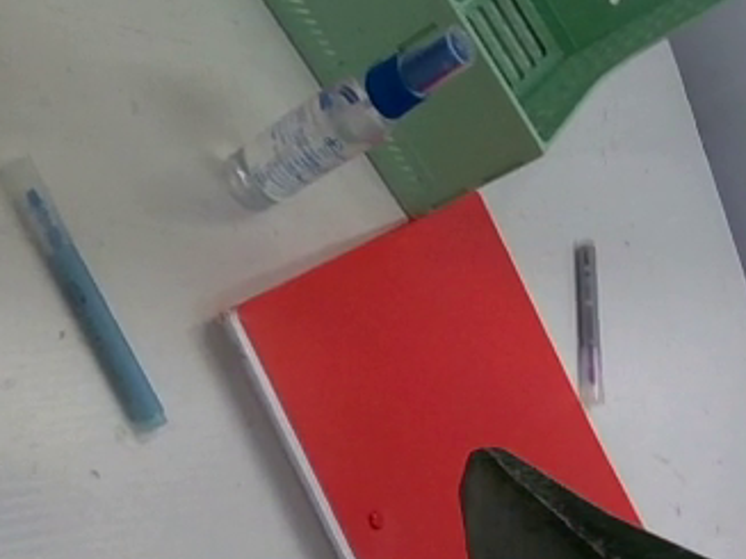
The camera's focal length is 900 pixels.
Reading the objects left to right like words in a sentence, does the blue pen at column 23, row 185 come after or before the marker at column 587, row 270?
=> Before.
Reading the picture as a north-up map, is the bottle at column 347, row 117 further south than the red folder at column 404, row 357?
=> No.
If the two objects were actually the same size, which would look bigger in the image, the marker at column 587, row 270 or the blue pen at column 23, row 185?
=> The blue pen.
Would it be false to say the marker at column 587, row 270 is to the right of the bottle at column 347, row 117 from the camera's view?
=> No.
